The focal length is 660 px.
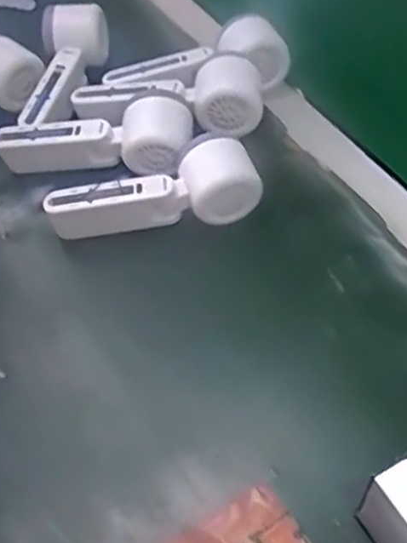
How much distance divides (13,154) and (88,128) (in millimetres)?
70

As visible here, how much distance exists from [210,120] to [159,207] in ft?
0.310

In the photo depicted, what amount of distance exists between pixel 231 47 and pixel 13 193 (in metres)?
0.227

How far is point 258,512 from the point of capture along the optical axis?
1.205 feet

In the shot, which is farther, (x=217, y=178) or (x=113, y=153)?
(x=113, y=153)

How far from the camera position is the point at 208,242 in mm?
524

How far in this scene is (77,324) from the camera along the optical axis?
502mm

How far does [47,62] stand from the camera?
0.583m

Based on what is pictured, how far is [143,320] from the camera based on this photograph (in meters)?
0.502

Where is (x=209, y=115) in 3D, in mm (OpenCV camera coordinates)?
(5, -129, 542)

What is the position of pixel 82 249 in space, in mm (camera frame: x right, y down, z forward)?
(-98, -18, 531)

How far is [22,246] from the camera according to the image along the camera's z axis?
52.6 centimetres

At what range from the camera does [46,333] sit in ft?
1.613

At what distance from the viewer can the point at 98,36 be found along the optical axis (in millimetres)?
603

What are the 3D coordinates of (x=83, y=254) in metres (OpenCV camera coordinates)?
(-0.096, -0.013, 0.529)

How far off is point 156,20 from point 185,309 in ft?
1.697

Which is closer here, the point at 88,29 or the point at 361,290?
the point at 361,290

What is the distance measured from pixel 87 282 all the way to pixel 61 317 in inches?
1.42

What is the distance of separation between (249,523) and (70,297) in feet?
0.753

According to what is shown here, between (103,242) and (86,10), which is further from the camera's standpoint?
(86,10)

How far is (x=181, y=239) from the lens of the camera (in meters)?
0.528
